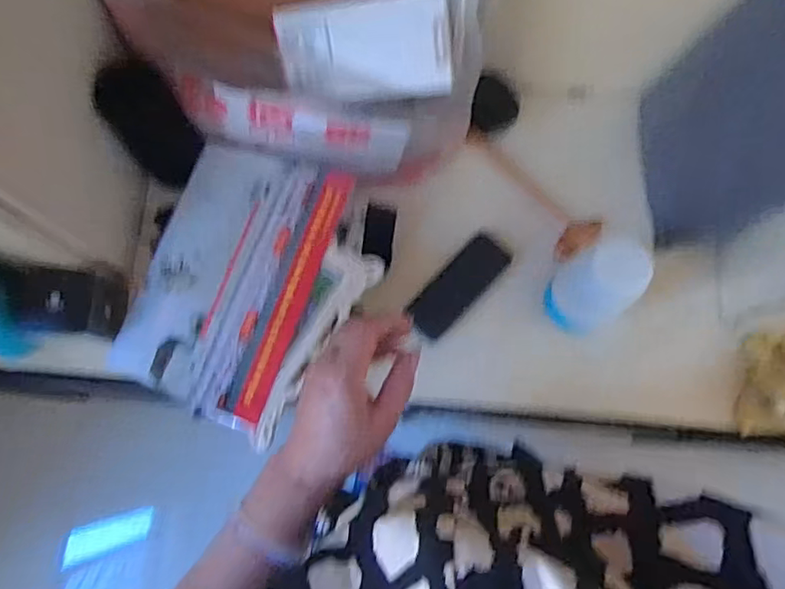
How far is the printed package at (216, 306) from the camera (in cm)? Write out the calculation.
Edge pixels: (307, 163), (190, 409)
Physical span ≈ 31.8 cm
Apparent span = sqrt((307 - 190)^2 + (409 - 163)^2) = 272 px
Focal length ≈ 570 px
Depth = focal length * physical span / apparent span = 570 * 31.8 / 272 = 66.6 cm
